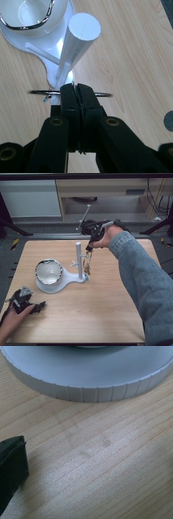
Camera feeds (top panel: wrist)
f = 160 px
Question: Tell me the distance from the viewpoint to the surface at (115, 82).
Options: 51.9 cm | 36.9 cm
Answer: 36.9 cm

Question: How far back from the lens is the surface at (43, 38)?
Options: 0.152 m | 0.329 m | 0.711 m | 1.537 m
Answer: 0.329 m

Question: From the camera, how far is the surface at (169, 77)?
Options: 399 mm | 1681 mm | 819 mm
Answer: 399 mm

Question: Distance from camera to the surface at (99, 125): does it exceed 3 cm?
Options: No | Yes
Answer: Yes

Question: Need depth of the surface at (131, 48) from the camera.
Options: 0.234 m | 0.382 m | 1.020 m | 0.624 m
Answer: 0.382 m

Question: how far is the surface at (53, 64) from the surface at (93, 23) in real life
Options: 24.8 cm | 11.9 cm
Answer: 24.8 cm

